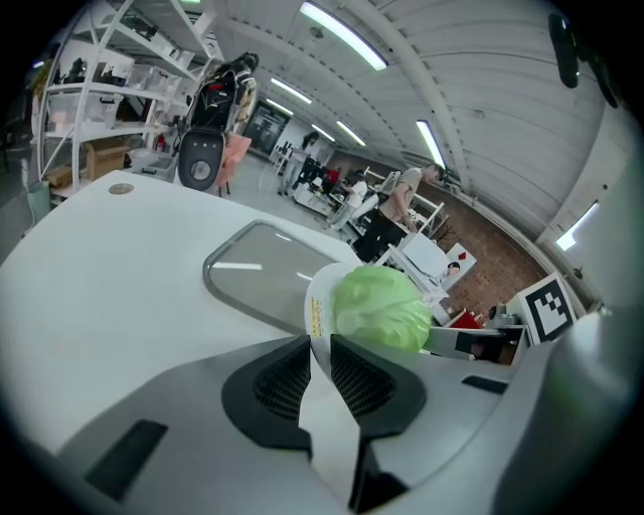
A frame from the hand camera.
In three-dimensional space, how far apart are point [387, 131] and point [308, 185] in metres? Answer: 2.57
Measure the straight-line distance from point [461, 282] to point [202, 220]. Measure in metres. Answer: 3.99
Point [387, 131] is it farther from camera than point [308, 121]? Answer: no
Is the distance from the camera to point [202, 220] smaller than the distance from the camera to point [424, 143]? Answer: yes
